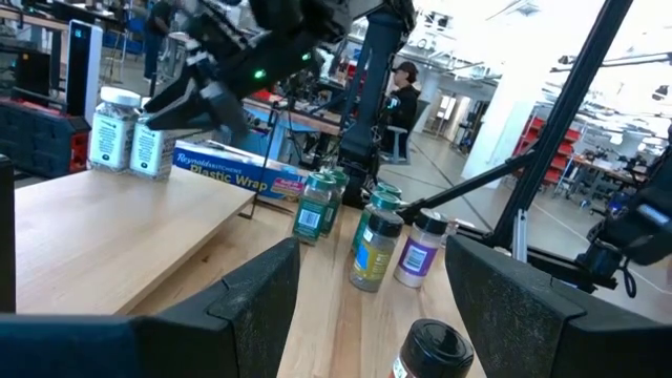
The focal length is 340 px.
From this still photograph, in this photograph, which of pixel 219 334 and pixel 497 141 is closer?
pixel 219 334

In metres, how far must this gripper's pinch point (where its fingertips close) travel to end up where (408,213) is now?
0.677

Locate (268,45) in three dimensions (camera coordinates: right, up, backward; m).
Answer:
(-0.077, 0.162, -0.375)

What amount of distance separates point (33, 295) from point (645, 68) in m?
5.577

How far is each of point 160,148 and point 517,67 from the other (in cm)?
459.7

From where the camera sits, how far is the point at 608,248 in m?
0.748

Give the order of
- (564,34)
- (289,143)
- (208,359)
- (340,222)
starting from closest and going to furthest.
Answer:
(208,359) < (340,222) < (289,143) < (564,34)

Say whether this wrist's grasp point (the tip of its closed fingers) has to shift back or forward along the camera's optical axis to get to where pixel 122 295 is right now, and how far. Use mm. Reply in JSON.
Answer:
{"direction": "forward", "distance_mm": 155}

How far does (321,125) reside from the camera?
88.28 inches

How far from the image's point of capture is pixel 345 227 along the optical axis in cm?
64.3

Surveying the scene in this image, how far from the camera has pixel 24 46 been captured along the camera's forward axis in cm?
271.1

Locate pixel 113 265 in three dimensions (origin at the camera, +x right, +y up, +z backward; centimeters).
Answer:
(-19.5, -6.4, -29.4)

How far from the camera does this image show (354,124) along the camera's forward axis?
27.75 inches

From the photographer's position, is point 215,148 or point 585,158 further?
point 585,158

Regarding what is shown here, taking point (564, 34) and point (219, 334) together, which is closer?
point (219, 334)

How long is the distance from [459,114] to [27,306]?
4904mm

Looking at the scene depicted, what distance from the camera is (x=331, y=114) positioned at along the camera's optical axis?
2.607 m

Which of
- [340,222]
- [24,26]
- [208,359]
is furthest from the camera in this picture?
[24,26]

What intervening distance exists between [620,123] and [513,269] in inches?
217.17

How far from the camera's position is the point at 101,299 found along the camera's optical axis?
0.254 metres

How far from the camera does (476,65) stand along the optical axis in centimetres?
442.1

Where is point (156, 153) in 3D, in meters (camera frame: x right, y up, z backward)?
(-0.239, 0.050, -0.446)

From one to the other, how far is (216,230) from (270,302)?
0.362 meters

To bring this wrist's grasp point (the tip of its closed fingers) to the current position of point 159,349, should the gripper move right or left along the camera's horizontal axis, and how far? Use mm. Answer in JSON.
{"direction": "left", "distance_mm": 30}

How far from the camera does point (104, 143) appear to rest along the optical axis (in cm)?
43.7

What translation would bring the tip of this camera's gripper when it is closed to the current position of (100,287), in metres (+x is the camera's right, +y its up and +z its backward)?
(-0.198, -0.056, -0.157)

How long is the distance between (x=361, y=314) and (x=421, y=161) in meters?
3.883
